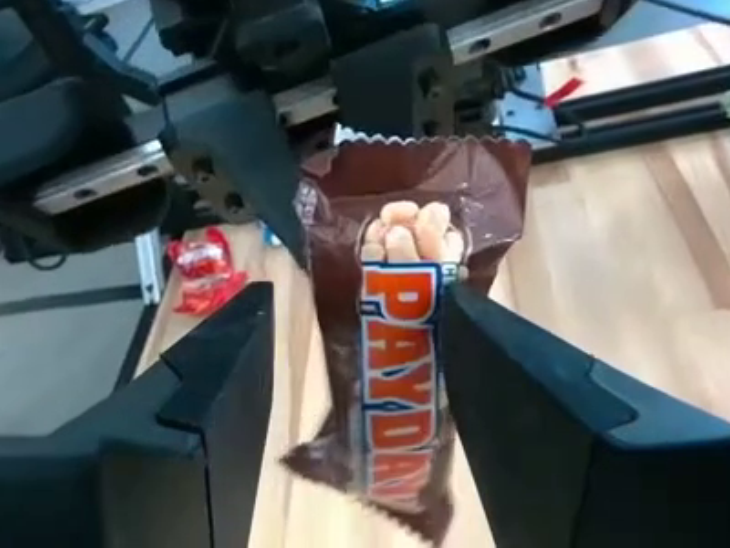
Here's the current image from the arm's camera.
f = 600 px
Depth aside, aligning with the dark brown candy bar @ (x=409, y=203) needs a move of 1 cm right and 2 cm up.
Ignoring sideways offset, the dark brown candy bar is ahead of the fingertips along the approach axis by 1 cm.
